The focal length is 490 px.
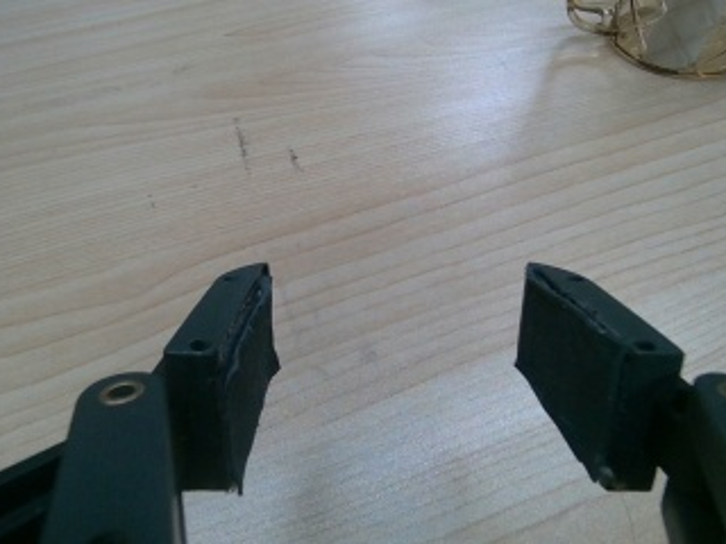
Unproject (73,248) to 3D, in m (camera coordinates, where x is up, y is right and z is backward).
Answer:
(0.009, -0.115, -0.189)

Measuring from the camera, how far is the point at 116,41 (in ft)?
0.913

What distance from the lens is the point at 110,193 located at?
0.676 ft

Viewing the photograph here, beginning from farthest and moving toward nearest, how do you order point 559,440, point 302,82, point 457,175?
1. point 302,82
2. point 457,175
3. point 559,440

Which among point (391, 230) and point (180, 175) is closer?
point (391, 230)

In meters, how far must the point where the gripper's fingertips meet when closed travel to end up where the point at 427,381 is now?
0.053

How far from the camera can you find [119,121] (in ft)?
0.770

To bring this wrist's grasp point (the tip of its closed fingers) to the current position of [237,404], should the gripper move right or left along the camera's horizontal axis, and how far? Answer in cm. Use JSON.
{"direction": "left", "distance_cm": 2.6}

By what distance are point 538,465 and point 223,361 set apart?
10.7 cm

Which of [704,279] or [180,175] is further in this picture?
[180,175]

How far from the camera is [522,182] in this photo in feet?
0.674

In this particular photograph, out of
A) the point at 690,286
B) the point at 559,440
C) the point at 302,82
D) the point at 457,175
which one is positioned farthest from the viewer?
the point at 302,82

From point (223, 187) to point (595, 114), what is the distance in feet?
0.564

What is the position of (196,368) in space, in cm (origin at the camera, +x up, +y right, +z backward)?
(-1.4, -2.4, -6.9)

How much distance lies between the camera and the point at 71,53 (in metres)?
0.272

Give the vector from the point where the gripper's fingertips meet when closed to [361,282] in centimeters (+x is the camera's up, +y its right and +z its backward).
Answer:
(0.3, -0.7, -6.5)

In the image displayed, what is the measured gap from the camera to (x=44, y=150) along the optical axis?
22.3 cm

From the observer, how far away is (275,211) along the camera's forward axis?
0.198 metres

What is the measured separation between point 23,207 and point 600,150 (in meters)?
0.248

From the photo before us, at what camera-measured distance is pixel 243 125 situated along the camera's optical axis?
9.06 inches

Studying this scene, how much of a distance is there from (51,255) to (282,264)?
9.3 centimetres

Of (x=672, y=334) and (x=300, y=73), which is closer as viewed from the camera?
(x=672, y=334)

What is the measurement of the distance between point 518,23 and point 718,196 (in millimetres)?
145

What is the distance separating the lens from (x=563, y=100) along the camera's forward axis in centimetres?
23.6

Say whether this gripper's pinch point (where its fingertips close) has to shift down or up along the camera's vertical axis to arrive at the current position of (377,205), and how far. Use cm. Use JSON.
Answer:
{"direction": "up", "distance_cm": 3.3}

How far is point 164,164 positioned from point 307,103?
0.075 meters

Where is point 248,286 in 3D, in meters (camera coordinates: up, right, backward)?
(-0.003, -0.021, -0.088)
